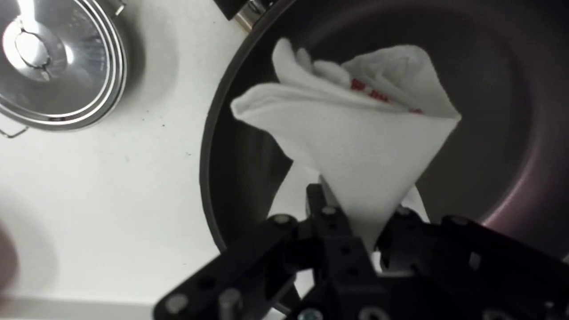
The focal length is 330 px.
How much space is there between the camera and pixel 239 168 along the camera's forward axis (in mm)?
262

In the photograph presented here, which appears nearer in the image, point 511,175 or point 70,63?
point 70,63

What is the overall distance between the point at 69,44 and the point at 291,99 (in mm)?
155

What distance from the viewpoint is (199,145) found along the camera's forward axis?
0.275 metres

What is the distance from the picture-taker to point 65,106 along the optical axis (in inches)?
8.53

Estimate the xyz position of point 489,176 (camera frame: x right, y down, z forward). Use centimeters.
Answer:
(18.1, 1.5, 29.0)

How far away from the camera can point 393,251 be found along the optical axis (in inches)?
4.70

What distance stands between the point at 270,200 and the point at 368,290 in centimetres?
21.0

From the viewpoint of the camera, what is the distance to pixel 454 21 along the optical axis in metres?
0.239

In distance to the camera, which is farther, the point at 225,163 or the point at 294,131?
the point at 225,163

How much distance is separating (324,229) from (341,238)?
12 millimetres

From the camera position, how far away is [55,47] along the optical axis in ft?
0.669

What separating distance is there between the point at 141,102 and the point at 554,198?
336 mm

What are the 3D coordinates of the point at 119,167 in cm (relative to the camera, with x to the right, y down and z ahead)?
(-14.1, 0.6, 28.0)

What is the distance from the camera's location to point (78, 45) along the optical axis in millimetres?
204

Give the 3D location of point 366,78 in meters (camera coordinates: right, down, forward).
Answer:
(0.040, -0.039, 0.158)

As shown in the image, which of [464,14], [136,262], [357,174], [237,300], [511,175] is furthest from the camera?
[136,262]

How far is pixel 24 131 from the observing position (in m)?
0.262

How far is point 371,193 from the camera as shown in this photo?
139 mm

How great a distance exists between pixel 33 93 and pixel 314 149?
192mm

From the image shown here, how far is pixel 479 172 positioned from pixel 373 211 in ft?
0.671

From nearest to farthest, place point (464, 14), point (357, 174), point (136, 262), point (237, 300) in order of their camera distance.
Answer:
point (237, 300) → point (357, 174) → point (464, 14) → point (136, 262)

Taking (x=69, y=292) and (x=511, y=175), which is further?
(x=69, y=292)
